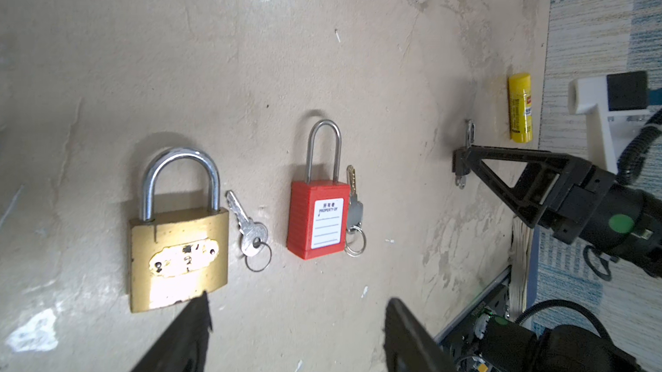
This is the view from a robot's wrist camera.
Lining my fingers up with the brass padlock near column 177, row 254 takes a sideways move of 5.6 centimetres to the left.
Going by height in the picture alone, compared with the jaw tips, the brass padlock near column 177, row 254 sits higher.
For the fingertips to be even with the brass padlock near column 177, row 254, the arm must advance 4.5 centimetres.
